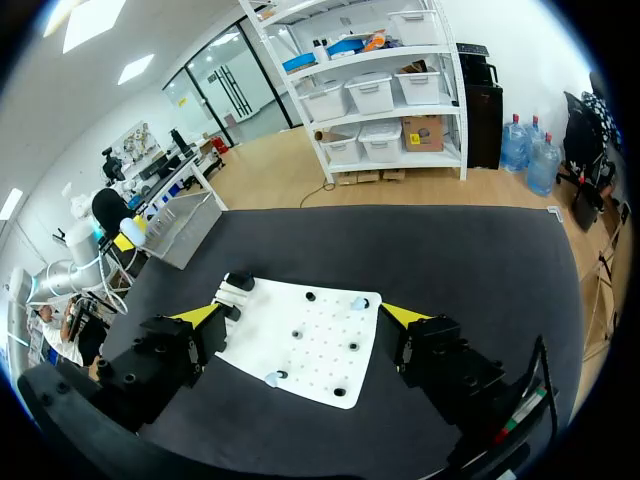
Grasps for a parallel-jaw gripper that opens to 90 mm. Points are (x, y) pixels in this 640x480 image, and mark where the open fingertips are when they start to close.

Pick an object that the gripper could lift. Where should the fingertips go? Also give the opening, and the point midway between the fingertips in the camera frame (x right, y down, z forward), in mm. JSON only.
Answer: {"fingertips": [[273, 391], [285, 365]], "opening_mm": 40, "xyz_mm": [-36, 186, 223]}

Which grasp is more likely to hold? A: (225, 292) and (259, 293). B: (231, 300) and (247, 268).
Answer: B

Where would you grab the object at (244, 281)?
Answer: [[227, 288], [262, 280]]

